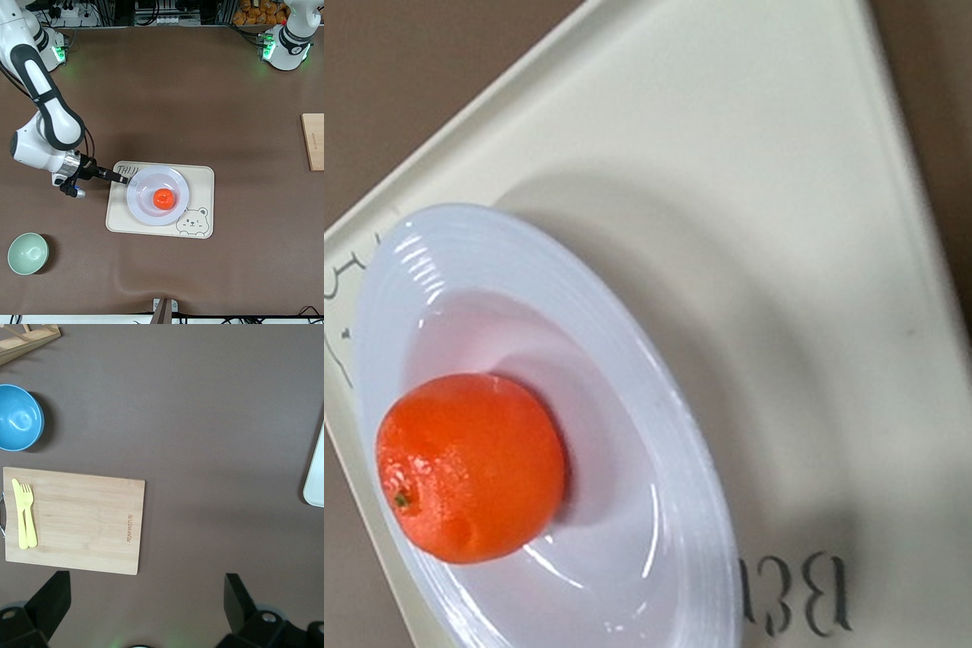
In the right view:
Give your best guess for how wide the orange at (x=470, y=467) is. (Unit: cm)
about 6.8 cm
